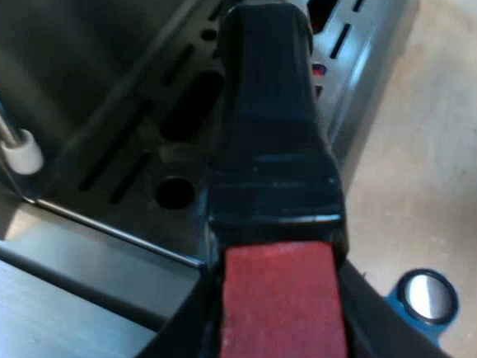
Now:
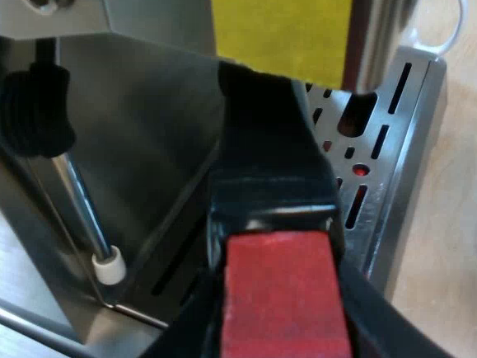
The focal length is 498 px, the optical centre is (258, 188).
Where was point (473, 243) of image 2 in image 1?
[435, 156]
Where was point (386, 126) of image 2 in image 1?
[349, 25]
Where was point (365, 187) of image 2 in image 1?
[321, 88]
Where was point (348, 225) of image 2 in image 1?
hidden
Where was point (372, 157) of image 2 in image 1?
[331, 56]
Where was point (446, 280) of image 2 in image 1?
[403, 192]
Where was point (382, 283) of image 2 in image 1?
hidden
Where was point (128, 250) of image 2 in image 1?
[49, 142]
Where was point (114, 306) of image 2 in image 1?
[35, 201]
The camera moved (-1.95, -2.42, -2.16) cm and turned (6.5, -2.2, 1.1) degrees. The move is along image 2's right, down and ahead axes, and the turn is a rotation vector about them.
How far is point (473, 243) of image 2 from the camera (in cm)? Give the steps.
In image 1: (435, 156)
Lens distortion: small
With the camera's turn undone = (435, 156) rotated by (-6.5, 2.2, -1.1) degrees = (457, 209)
Parallax in y = 209 - 243 = -34 px
Pixels from centre = 209 - 188 = 21 px
Depth = (focal length * move down - pixels from centre * move ahead) / parallax = (498 * (-2.42) - 21 * (-2.16)) / (-34) = (-1205.16 - (-45.36)) / (-34) = -1159.8 / (-34) = 34.1 cm
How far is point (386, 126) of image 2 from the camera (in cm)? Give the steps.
In image 1: (349, 25)
Lens distortion: small
With the camera's turn undone = (349, 25) rotated by (-6.5, 2.2, -1.1) degrees = (363, 83)
Parallax in y = 83 - 126 = -43 px
Pixels from centre = 83 - 188 = -105 px
Depth = (focal length * move down - pixels from centre * move ahead) / parallax = (498 * (-2.42) - (-105) * (-2.16)) / (-43) = (-1205.16 - 226.8) / (-43) = -1431.96 / (-43) = 33.3 cm
